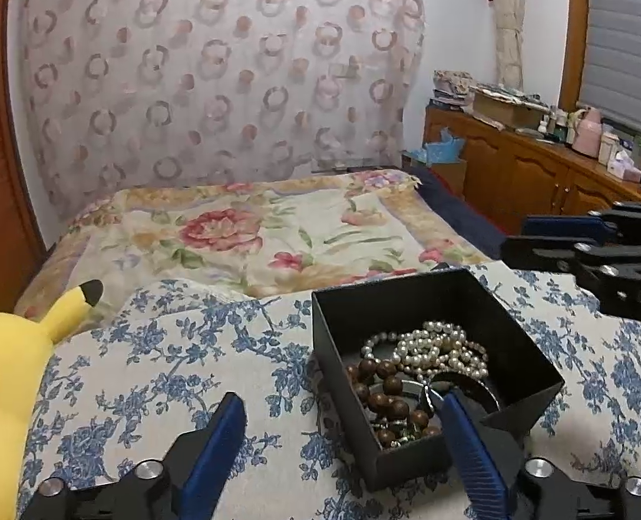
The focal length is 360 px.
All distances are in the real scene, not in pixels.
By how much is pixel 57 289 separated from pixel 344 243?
0.78 m

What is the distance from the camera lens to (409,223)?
3.715ft

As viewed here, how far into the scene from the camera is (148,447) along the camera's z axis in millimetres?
200

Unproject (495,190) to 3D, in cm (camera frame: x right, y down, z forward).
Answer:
(89.5, -38.3, 170.6)

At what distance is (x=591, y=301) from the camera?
33.2cm

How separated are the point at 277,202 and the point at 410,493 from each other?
114.6 centimetres

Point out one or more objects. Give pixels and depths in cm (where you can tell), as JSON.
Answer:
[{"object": "black box", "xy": [499, 317], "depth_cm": 23.9}, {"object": "white pearl strand", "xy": [434, 346]}]

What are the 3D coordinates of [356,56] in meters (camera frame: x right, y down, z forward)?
(0.188, -1.193, 1.872)

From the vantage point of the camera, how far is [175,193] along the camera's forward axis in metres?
1.30

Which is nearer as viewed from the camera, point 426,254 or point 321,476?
point 321,476

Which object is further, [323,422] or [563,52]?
[563,52]

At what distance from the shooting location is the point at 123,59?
1.50m

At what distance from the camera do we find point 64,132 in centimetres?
156.5

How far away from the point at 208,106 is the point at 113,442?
1.94m

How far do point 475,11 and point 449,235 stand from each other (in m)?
1.89

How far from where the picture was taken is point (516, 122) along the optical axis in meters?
1.54

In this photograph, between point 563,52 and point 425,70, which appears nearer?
point 563,52

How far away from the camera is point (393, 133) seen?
7.065 feet
